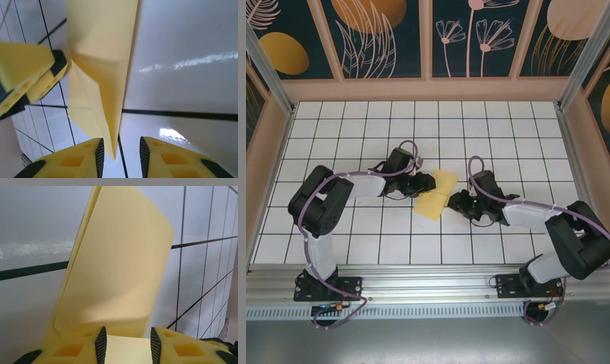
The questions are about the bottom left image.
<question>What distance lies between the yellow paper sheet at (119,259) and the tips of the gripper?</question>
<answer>About 2.0 in.</answer>
